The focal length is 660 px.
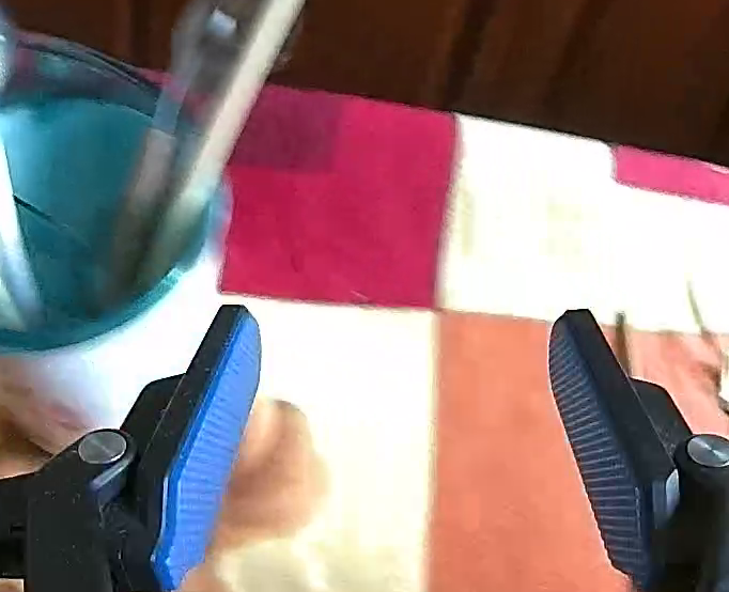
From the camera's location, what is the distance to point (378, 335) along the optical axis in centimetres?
32.7

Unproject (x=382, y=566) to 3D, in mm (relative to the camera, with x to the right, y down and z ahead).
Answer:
(6, 113, 257)

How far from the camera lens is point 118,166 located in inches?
8.91

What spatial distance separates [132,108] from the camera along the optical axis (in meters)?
0.226

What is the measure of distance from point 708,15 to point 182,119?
0.734 metres

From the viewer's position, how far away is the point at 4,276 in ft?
0.691

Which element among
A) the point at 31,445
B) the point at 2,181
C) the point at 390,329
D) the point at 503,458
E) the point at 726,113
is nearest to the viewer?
the point at 2,181

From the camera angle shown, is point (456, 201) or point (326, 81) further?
point (326, 81)

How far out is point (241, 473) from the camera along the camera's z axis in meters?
0.271

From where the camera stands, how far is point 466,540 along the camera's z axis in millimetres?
270

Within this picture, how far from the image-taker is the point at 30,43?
0.208 m

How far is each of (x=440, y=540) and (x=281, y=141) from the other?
213 millimetres

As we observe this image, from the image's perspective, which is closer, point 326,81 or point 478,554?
point 478,554

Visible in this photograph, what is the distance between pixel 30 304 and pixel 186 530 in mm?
165

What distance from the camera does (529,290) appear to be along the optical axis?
0.350 metres

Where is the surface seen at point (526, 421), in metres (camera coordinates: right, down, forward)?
(0.077, 0.063, 0.312)

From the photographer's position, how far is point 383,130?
13.56 inches

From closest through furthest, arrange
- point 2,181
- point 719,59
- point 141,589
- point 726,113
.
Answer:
point 141,589 → point 2,181 → point 719,59 → point 726,113

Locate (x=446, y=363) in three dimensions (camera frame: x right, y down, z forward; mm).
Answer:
(40, 34, 324)

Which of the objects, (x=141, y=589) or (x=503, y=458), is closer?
(x=141, y=589)

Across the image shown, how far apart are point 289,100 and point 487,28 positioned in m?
0.469

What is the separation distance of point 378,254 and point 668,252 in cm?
17.7

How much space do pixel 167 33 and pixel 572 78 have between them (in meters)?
0.512
